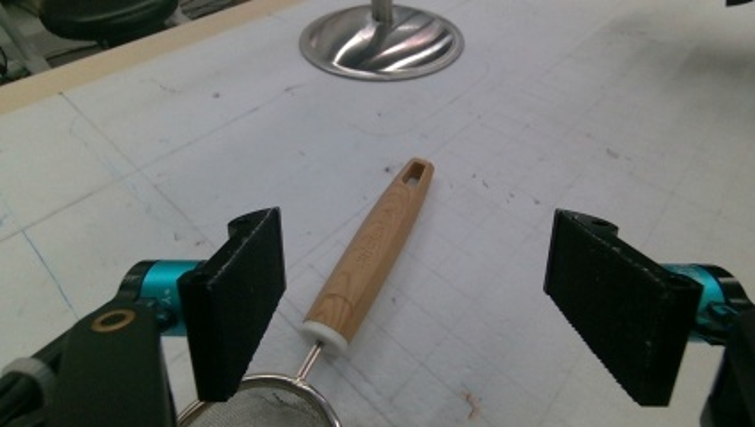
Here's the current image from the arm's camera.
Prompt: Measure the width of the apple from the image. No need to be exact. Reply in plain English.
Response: I can't see the apple here.

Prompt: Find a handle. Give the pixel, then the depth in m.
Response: (374, 253), 0.18 m

